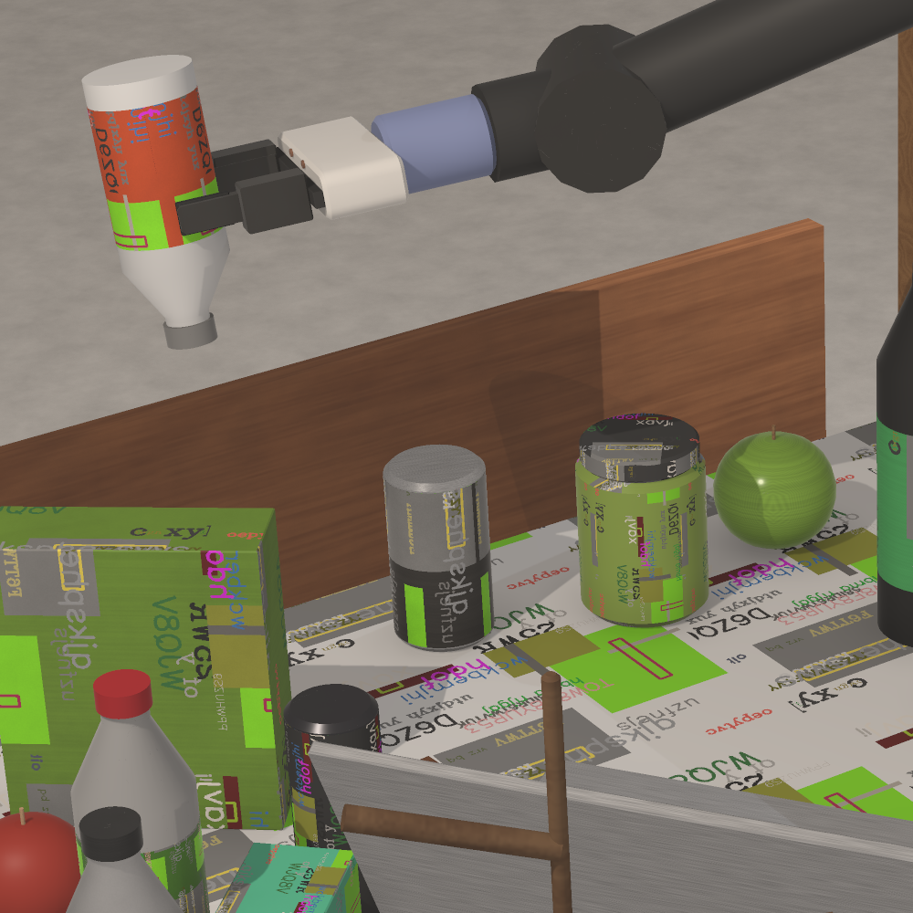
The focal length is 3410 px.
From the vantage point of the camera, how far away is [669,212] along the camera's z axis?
459.6cm

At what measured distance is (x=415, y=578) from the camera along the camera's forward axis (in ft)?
7.201

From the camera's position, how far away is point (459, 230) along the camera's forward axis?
4.579 metres

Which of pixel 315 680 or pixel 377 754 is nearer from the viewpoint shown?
pixel 377 754

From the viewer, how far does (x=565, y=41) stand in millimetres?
2027

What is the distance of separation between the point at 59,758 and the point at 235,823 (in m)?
0.111

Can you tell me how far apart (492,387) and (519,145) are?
0.510 metres

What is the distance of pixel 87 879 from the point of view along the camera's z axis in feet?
5.433

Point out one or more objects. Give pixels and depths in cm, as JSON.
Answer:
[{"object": "box", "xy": [155, 621], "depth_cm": 197.8}]

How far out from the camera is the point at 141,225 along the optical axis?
194.3cm

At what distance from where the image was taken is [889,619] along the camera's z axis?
7.201 ft

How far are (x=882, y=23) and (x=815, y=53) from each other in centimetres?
4.3

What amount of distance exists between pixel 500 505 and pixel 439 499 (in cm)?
35.2

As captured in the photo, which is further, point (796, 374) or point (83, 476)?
point (796, 374)

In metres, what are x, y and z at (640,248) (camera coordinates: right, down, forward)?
(0.242, -0.273, 4.484)

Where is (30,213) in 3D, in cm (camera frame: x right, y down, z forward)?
(-59.1, -33.7, 472.8)

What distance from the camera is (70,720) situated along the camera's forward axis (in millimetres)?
2015

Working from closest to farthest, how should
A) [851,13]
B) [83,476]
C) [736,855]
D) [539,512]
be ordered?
[736,855] < [851,13] < [83,476] < [539,512]
